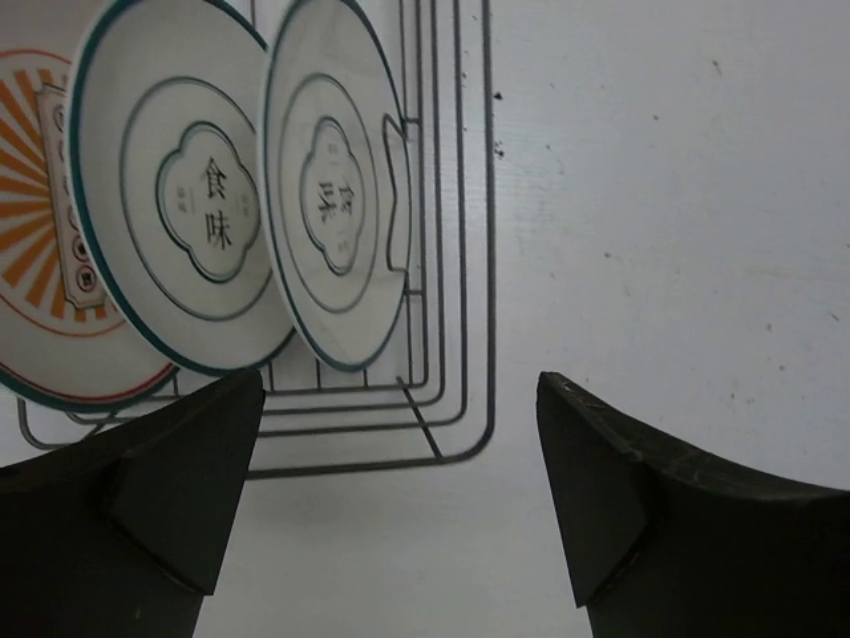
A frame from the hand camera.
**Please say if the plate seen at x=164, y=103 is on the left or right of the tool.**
To grasp the plate seen at x=164, y=103, the jaws have to slide left.

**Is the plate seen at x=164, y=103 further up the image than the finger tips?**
Yes.

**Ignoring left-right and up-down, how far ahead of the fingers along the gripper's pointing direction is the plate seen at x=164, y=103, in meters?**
The along-axis distance from the fingertips to the plate seen at x=164, y=103 works out to 0.134 m.

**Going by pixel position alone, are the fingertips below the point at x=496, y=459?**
No.

